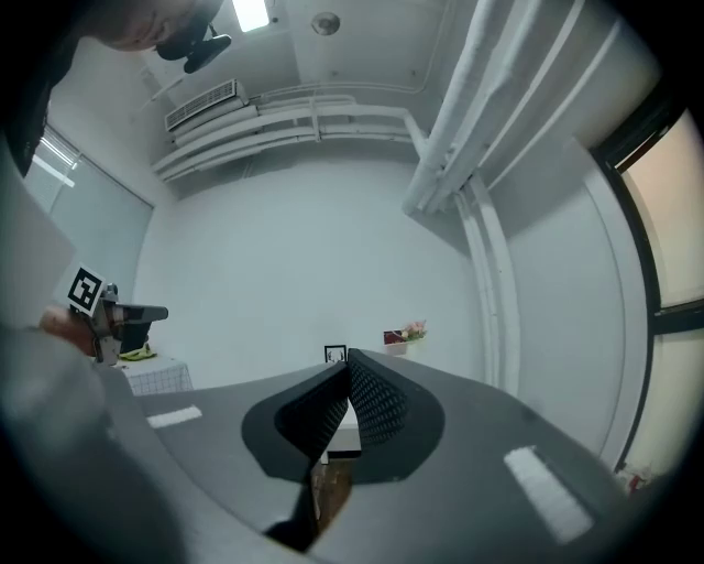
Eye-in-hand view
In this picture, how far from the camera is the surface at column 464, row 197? 0.964 m.
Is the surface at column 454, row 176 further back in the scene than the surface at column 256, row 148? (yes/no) No.
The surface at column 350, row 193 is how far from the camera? 1.388 m.
